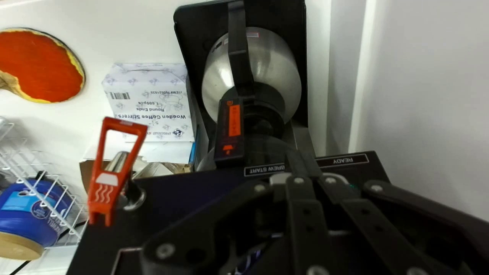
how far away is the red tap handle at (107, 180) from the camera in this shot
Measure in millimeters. 166 millimeters.
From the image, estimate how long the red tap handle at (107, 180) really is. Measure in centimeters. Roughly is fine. 6 centimeters.
